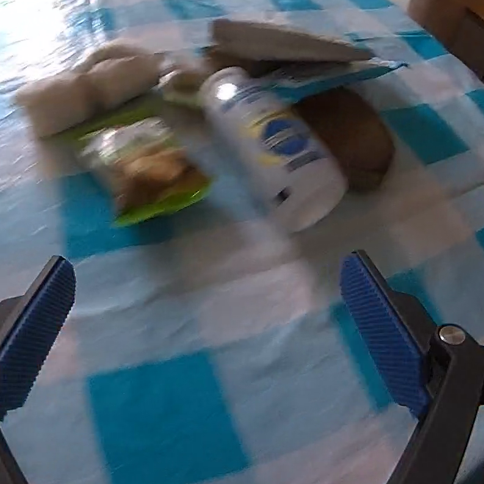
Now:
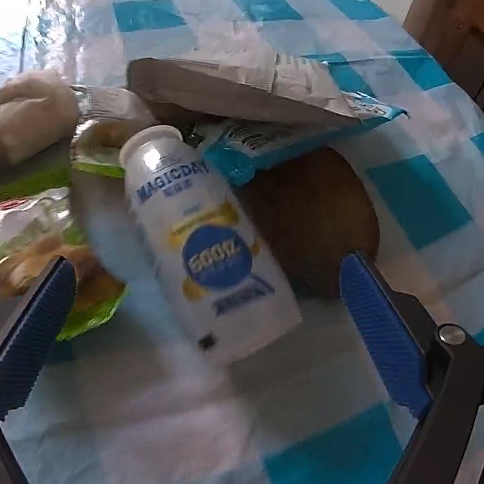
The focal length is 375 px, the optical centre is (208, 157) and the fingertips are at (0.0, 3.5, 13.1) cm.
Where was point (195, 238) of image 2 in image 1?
[268, 127]
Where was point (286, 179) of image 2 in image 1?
[323, 110]
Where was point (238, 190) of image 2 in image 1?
[291, 106]
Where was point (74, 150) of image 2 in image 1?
[162, 91]
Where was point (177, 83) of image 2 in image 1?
[245, 35]
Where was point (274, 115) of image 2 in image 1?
[311, 55]
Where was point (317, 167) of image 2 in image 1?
[344, 101]
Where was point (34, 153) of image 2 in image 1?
[124, 100]
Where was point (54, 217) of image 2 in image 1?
[154, 133]
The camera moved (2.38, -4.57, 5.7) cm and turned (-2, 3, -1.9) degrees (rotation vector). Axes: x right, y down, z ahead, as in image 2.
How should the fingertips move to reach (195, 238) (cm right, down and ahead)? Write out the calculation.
Same point in image 1: (268, 127)
Lens distortion: small
Without the rotation = (268, 127) rotated by (2, -3, 1.9) degrees = (249, 116)
Disparity in y = 116 − 238 = -122 px
Pixels from centre = 116 − 157 = -41 px
Depth = (focal length × move down − pixels from centre × move ahead) ÷ disparity = (375 × (-4.57) − (-41) × 5.7) ÷ (-122) = (-1713.75 − (-233.7)) ÷ (-122) = -1480.05 ÷ (-122) = 12.1 cm
Right of the camera = (x − centre x) × depth ÷ focal length = (195 − 208) × 12.1 ÷ 375 = -0.4 cm
Down from the camera = (y − centre y) × depth ÷ focal length = (238 − 157) × 12.1 ÷ 375 = 2.6 cm
Offset = (right, down, depth) − fingertips = (-0.4, 2.6, 12.1) − (0.0, 3.5, 13.1) = (-0.4, -0.9, -1.0) cm
Between the fingers? maybe
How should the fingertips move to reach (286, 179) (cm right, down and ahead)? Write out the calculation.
Same point in image 1: (323, 110)
Lens distortion: small
Without the rotation = (323, 110) rotated by (2, -3, 1.9) degrees = (304, 101)
Disparity in y = 101 − 179 = -78 px
Pixels from centre = 101 − 157 = -56 px
Depth = (focal length × move down − pixels from centre × move ahead) ÷ disparity = (375 × (-4.57) − (-56) × 5.7) ÷ (-78) = (-1713.75 − (-319.2)) ÷ (-78) = -1394.55 ÷ (-78) = 17.9 cm
Right of the camera = (x − centre x) × depth ÷ focal length = (286 − 208) × 17.9 ÷ 375 = 3.7 cm
Down from the camera = (y − centre y) × depth ÷ focal length = (179 − 157) × 17.9 ÷ 375 = 1.1 cm
Offset = (right, down, depth) − fingertips = (3.7, 1.1, 17.9) − (0.0, 3.5, 13.1) = (3.7, -2.4, 4.8) cm
Between the fingers? no
